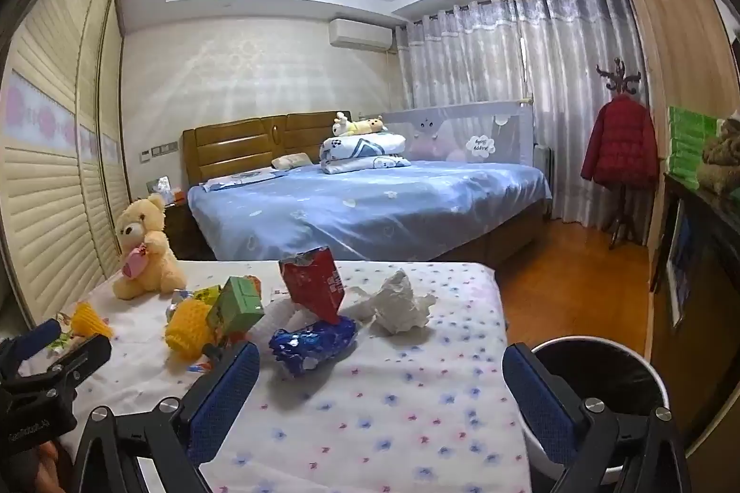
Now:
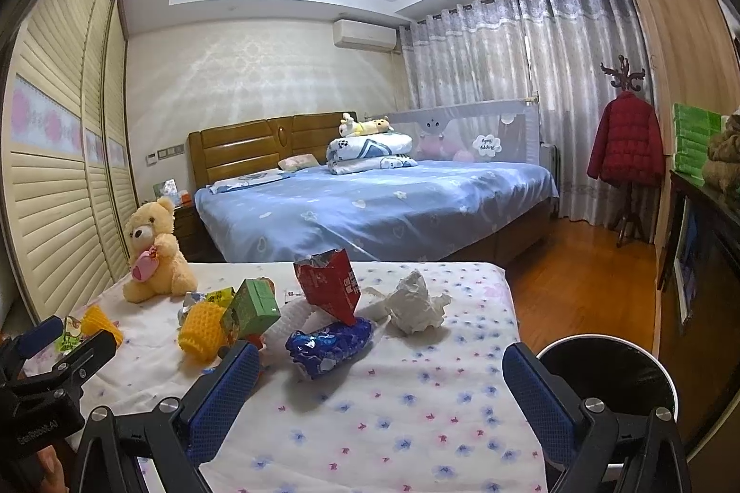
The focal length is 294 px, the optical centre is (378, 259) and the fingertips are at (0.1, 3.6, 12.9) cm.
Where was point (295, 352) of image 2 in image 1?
[278, 350]
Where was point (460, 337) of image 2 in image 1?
[445, 337]
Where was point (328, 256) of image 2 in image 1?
[313, 254]
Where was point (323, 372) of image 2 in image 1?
[306, 370]
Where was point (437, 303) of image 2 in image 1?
[422, 303]
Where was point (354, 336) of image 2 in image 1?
[337, 335]
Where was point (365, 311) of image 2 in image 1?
[349, 310]
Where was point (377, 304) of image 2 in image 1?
[362, 303]
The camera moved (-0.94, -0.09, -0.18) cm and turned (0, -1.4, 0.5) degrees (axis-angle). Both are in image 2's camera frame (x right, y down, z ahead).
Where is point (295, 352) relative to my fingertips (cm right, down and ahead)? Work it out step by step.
Match in image 1: (278, 350)
Lens distortion: small
Without the rotation = (278, 350) rotated by (0, 1.4, -0.5) degrees = (287, 350)
Disparity in x = 287 - 295 = -8 px, too small to triangulate
Depth by eye: about 25.8 cm
Right of the camera: about -7.8 cm
Down from the camera: about 8.7 cm
From the fingertips = (right, down, depth) - fingertips = (-7.8, 8.7, 25.8) - (0.1, 3.6, 12.9) = (-7.9, 5.1, 12.9) cm
If I closed now, would that point be between the fingertips? no
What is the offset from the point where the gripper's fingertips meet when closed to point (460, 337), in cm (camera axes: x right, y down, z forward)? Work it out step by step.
Match in image 1: (445, 337)
Lens distortion: small
Without the rotation = (445, 337) rotated by (0, 1.4, -0.5) degrees = (453, 337)
Disparity in x = 453 - 460 = -7 px, too small to triangulate
Depth by eye: about 31.9 cm
Right of the camera: about 9.3 cm
Down from the camera: about 8.8 cm
From the fingertips = (right, down, depth) - fingertips = (9.3, 8.8, 31.9) - (0.1, 3.6, 12.9) = (9.2, 5.2, 19.0) cm
If I closed now, would that point be between the fingertips? no
